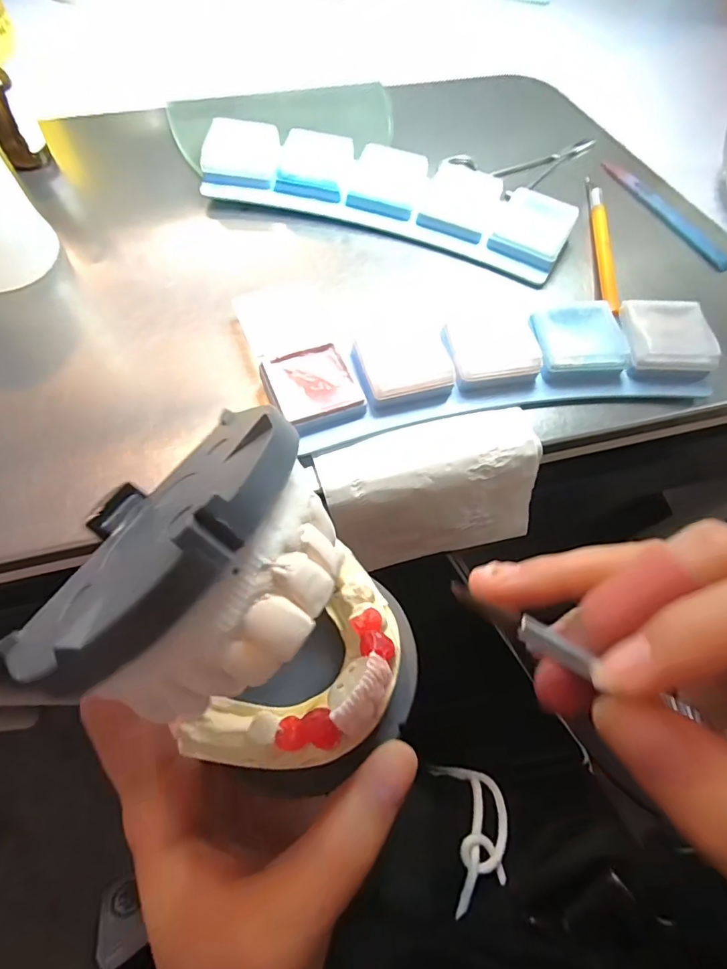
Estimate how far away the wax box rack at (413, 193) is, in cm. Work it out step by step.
Edge pixels: (203, 143), (568, 241)
Physical span: about 23.2 cm
Span in the image = sqrt((568 - 203)^2 + (241 - 143)^2) = 378 px
Focal length: about 470 px
Depth = focal length * physical span / span in the image = 470 * 23.2 / 378 = 28.8 cm
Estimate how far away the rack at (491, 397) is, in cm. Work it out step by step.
Edge pixels: (300, 444), (710, 385)
Physical span: about 20.9 cm
Span in the image = sqrt((710 - 300)^2 + (444 - 385)^2) = 414 px
Depth = focal length * physical span / span in the image = 470 * 20.9 / 414 = 23.7 cm
